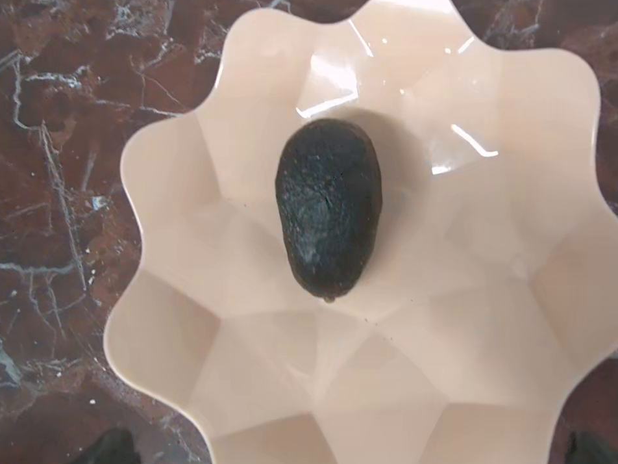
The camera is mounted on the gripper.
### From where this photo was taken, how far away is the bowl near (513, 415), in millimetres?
185 millimetres

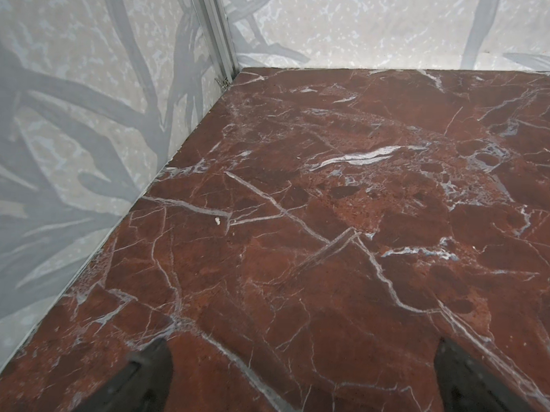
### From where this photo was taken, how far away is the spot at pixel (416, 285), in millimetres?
184 millimetres

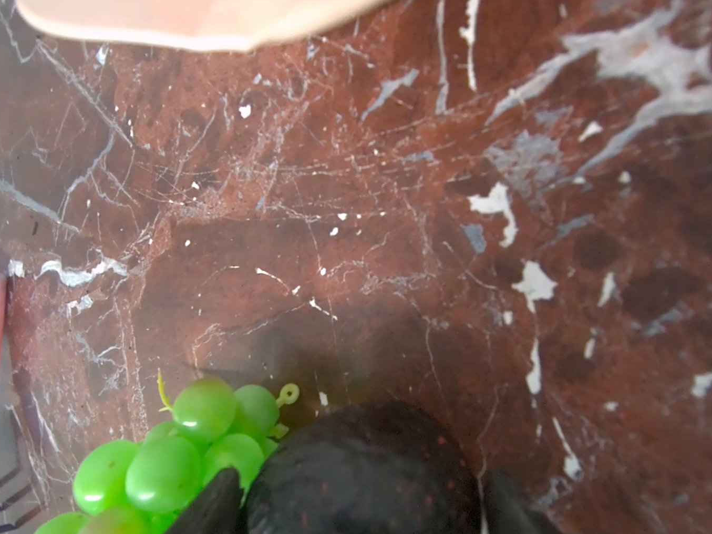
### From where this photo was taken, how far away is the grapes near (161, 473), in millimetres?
94 millimetres

